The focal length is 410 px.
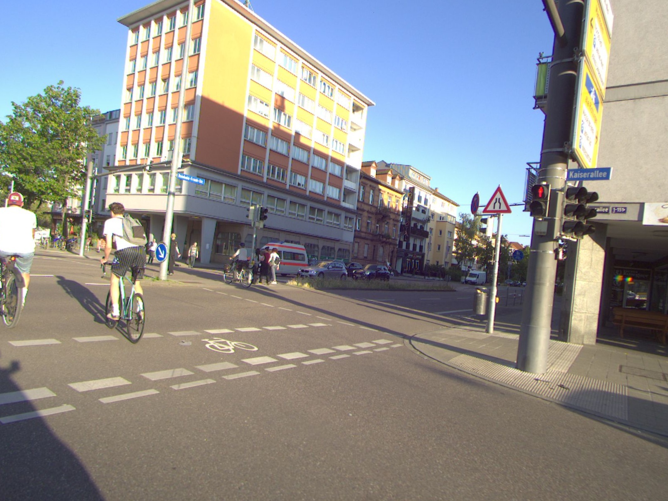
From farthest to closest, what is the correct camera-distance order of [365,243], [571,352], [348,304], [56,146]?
[365,243] > [56,146] > [348,304] > [571,352]

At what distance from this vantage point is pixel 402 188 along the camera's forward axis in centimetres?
6688

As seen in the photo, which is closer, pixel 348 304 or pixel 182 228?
pixel 348 304

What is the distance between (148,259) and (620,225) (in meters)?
11.1

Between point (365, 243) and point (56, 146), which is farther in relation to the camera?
point (365, 243)

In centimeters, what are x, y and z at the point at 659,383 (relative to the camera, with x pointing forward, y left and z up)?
(703, -575, -226)

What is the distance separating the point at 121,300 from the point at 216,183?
33088mm

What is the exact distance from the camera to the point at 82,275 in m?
13.5

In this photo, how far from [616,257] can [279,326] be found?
17819mm

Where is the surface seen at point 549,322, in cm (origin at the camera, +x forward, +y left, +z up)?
(698, -373, -119)

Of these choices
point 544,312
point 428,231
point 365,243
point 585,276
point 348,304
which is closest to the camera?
point 544,312

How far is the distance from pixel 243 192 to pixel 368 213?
23.2 m

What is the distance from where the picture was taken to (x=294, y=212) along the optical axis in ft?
150

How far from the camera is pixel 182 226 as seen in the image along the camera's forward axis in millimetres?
39721

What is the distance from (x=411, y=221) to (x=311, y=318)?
61.9 m

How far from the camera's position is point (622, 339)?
1254cm

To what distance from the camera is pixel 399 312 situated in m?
14.7

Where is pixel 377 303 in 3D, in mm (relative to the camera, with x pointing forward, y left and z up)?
(17007, -1817, -2113)

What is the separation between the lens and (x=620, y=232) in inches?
464

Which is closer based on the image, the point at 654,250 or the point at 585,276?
the point at 585,276

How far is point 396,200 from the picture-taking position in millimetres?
65553

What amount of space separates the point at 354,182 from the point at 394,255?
15.6 metres

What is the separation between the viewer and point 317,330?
902 cm
